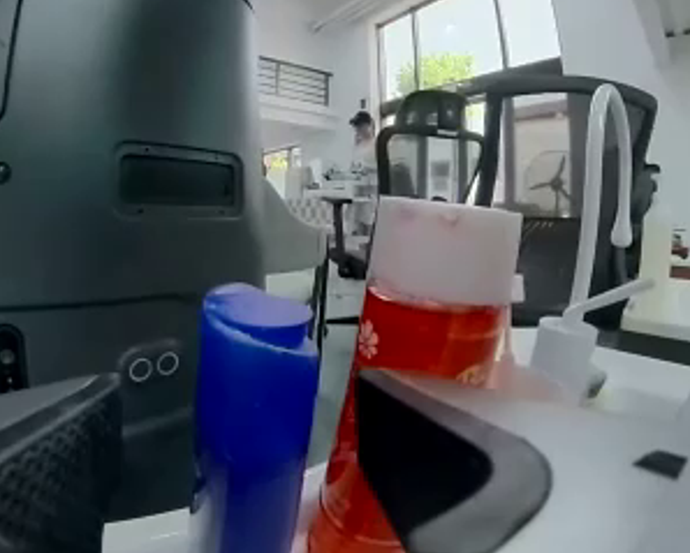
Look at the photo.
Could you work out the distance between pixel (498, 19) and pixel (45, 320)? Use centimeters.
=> Roughly 574.8cm in a straight line.
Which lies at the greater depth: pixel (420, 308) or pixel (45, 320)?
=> Looks like pixel (45, 320).
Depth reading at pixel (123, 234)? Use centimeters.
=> Close to 22.6cm.
